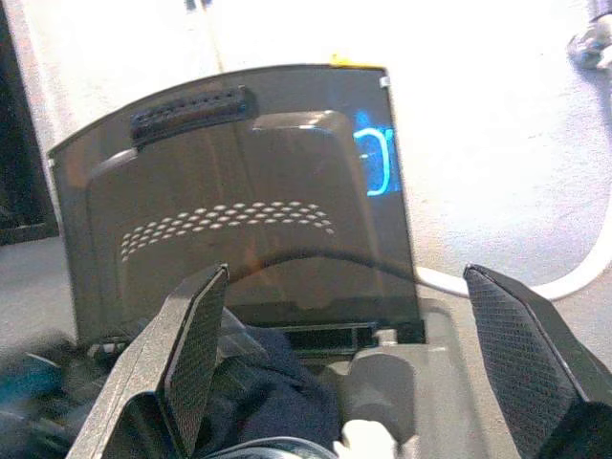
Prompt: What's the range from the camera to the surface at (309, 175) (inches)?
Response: 15.9 in

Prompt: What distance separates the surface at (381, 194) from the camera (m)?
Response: 0.386 m

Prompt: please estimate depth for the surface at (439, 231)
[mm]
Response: 555 mm

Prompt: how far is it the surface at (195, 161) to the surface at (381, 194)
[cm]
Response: 21.0 cm

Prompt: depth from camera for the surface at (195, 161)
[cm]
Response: 43.5 cm

